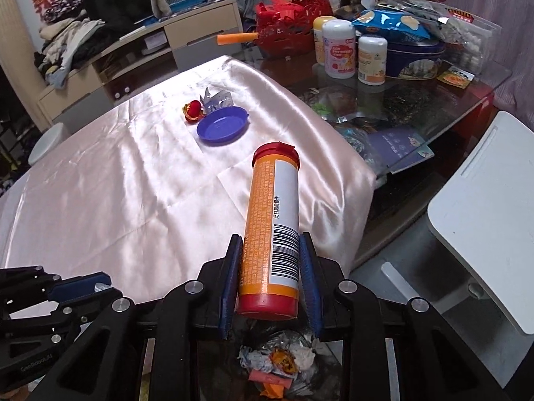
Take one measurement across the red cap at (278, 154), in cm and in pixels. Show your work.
True span ≈ 2.7 cm
Edge pixels: (254, 153), (298, 156)
Apparent span = sqrt((298 - 254)^2 + (156 - 153)^2) = 44 px
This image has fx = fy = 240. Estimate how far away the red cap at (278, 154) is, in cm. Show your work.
Distance from the camera = focal length * true span / apparent span = 240 * 2.7 / 44 = 14.7 cm
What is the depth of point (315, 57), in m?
0.488
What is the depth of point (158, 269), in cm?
21.6
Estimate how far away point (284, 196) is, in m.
0.125
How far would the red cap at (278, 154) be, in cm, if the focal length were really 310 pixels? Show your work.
Distance from the camera = focal length * true span / apparent span = 310 * 2.7 / 44 = 19.0 cm
